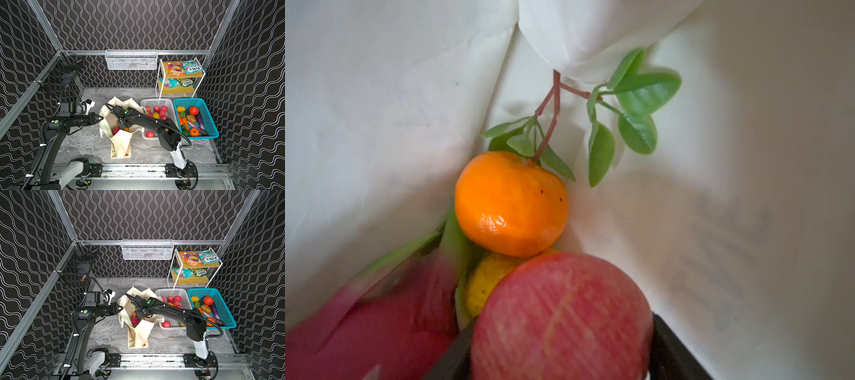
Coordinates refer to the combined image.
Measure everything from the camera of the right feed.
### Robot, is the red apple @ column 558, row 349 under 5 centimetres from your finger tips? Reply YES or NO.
YES

